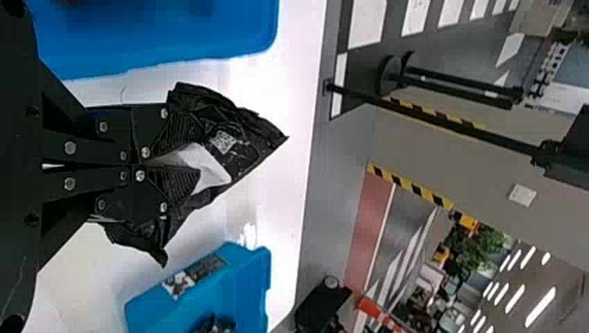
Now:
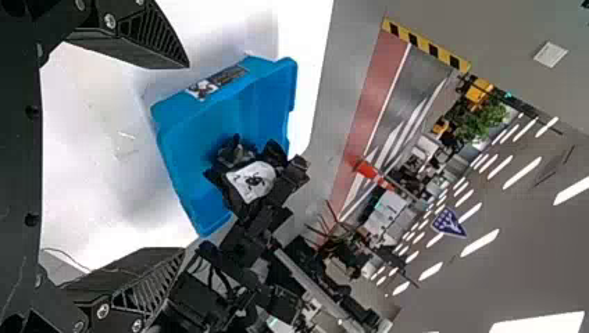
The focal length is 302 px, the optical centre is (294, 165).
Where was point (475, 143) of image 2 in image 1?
[482, 270]
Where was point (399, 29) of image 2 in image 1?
[382, 172]
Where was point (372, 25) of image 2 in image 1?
[358, 168]
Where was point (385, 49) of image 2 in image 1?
[373, 186]
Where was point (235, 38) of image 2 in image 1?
[214, 230]
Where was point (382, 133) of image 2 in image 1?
[381, 266]
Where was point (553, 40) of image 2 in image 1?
[521, 183]
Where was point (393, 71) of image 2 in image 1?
[384, 205]
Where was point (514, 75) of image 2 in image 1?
[496, 212]
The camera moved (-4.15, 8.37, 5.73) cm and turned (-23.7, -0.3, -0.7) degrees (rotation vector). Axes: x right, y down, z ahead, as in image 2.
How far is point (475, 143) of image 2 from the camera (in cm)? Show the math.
In image 1: (482, 270)
Lens distortion: small
With the camera's turn undone = (482, 270) rotated by (23.7, 0.3, 0.7) degrees = (473, 143)
Disparity in x = 473 - 475 = -2 px, too small to triangulate
Depth by eye ≈ 922.6 cm
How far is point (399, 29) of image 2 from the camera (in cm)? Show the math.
In image 1: (382, 172)
Lens distortion: small
With the camera's turn undone = (382, 172) rotated by (23.7, 0.3, 0.7) degrees = (392, 42)
Disparity in y = 42 - 29 = 13 px
Pixels from centre = 42 - 165 = -123 px
Depth = (focal length * move down - pixels from centre * move ahead) / disparity = (302 * 8.37 - (-123) * 5.73) / 13 = (2527.74 - (-704.79)) / 13 = 3232.53 / 13 = 248.7 cm
